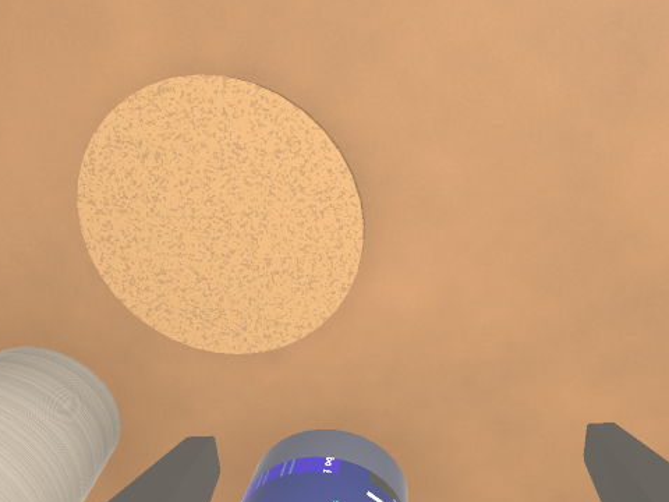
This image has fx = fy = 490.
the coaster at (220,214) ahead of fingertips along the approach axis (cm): 5
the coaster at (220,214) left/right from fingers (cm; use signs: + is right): -6
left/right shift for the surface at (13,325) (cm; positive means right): -14
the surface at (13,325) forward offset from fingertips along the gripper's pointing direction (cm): 6
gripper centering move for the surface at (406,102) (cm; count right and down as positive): [0, -8]
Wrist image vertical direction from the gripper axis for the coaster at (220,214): up
